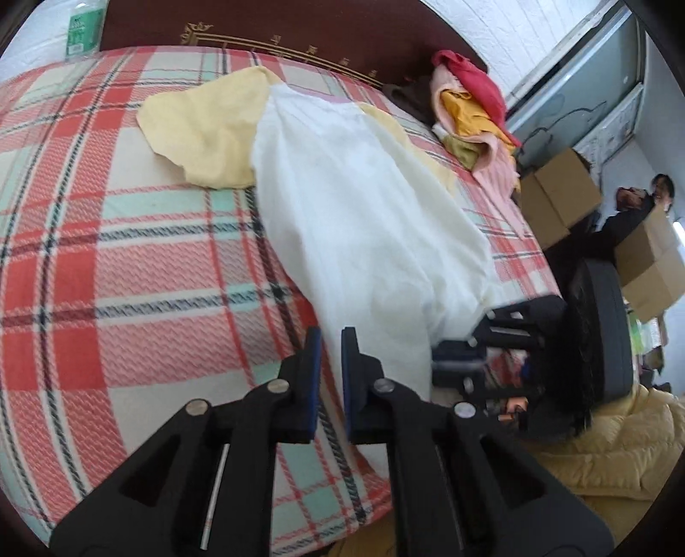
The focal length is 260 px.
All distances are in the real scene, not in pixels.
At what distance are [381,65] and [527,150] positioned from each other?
3.227 feet

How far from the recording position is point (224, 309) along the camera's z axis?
14.5 cm

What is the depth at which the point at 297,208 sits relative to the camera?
0.541 ft

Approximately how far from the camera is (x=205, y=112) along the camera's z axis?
19.1 centimetres

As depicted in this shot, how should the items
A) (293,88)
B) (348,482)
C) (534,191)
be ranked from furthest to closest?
(534,191) > (293,88) > (348,482)

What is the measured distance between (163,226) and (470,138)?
52.8cm

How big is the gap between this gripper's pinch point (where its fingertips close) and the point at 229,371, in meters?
0.061

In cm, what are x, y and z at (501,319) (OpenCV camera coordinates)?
(13.1, 3.7, 17.2)

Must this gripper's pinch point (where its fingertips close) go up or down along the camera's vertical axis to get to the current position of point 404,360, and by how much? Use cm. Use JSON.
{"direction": "down", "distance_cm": 2.7}

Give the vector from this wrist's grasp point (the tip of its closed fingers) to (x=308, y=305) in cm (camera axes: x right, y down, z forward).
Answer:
(-1.6, -1.3, 3.9)

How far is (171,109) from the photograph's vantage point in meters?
0.185

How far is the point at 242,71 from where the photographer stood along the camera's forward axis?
0.202m

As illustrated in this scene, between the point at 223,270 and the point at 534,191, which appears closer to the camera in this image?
the point at 223,270

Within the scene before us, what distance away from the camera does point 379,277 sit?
202 mm

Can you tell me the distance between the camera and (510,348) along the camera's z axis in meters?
0.162

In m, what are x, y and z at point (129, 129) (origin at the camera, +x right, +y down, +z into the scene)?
(-0.189, -0.131, 0.162)

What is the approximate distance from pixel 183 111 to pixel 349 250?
0.210 meters

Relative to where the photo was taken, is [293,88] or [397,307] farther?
[293,88]

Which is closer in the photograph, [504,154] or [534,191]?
[504,154]

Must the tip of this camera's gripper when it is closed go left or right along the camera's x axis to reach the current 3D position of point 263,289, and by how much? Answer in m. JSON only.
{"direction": "left", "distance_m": 0.044}

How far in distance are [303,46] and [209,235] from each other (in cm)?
41.6

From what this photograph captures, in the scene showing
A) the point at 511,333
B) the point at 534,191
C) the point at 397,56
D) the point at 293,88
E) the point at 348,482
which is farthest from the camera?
the point at 534,191

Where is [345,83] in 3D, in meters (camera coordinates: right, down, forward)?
(0.023, -0.345, 0.395)

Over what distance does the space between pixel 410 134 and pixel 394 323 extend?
0.367 m

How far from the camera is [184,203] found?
0.538 ft

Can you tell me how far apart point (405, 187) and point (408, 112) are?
0.924ft

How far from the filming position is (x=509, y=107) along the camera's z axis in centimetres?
62.9
